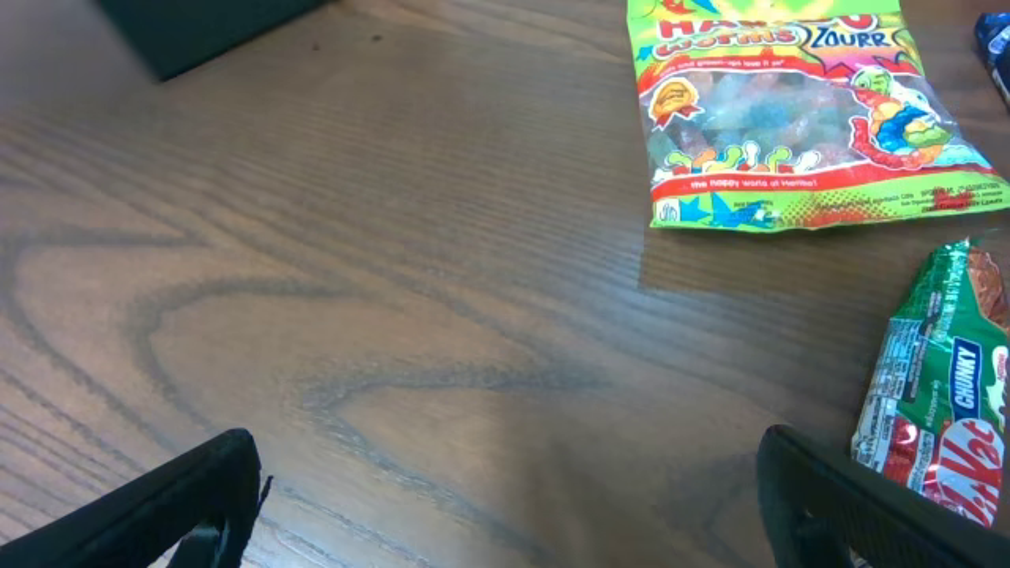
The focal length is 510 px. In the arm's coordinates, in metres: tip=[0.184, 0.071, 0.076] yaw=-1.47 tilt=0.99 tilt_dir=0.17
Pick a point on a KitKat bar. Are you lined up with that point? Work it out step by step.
KitKat bar: at (927, 439)
Going straight down, the gripper lands at: (525, 527)
Error right in the image ≈ 0.124 m
Error up in the image ≈ 0.022 m
Image right, in the arm's axes = (cos(yaw), sin(yaw)) = (cos(-1.47), sin(-1.47)) = (0.101, -0.995)
Image up, in the arm's axes = (-sin(yaw), cos(yaw)) = (0.995, 0.101)
Move = error right × image right + error up × image up = 0.124 × (0.101, -0.995) + 0.022 × (0.995, 0.101) = (0.034, -0.121) m
Target = tip + move = (0.184, 0.071) + (0.034, -0.121) = (0.218, -0.050) m
Distance to move = √(0.034² + (-0.121)²) = 0.126 m
Lined up (within 0.02 m)? 0.126 ≥ 0.02, so no
